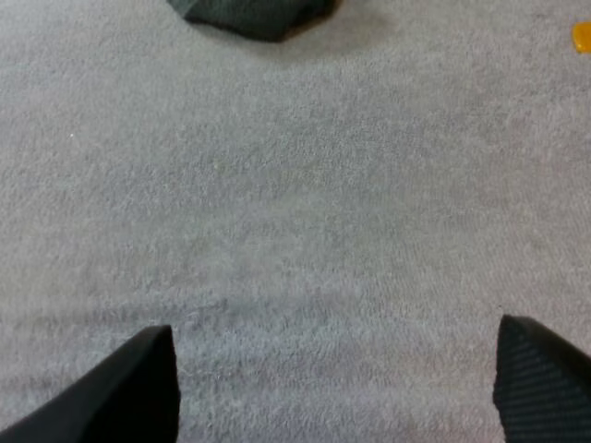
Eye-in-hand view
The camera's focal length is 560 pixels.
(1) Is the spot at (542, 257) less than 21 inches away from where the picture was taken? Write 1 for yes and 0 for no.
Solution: 1
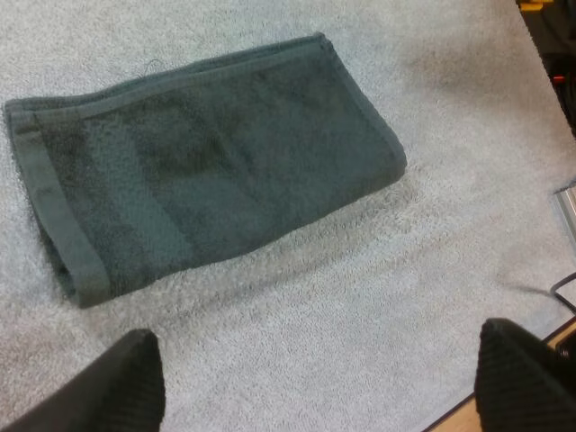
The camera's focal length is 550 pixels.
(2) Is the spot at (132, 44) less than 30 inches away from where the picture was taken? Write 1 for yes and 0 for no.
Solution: 1
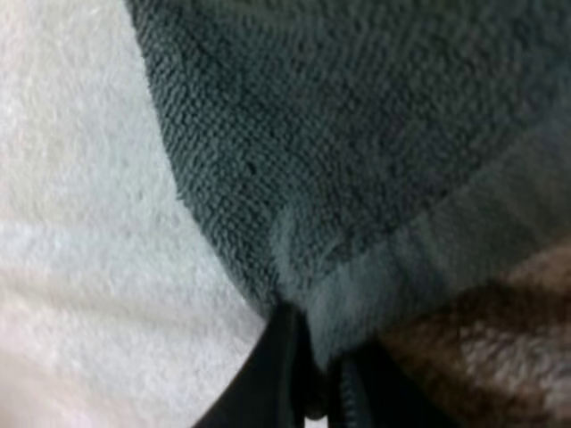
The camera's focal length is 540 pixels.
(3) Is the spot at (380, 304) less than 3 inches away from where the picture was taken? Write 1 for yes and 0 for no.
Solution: 0
